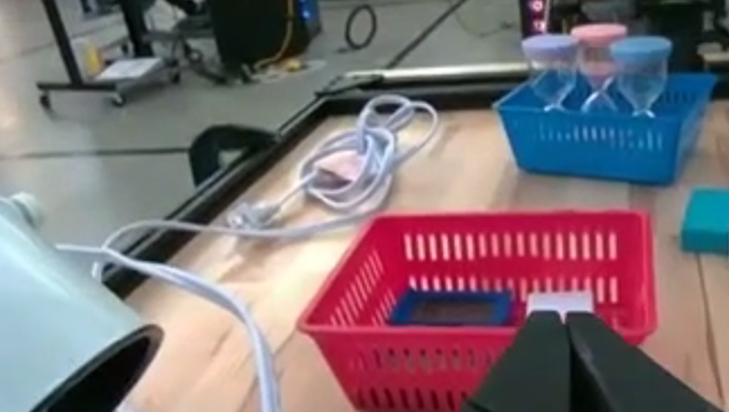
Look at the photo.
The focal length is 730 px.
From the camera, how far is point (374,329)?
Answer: About 310 mm
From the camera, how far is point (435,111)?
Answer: About 748 mm
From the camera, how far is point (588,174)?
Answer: About 539 mm
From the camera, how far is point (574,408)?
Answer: About 80 mm
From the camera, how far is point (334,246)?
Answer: About 515 mm
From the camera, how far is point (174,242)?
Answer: About 540 mm
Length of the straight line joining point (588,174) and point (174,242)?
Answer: About 304 mm
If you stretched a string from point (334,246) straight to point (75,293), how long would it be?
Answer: About 241 mm
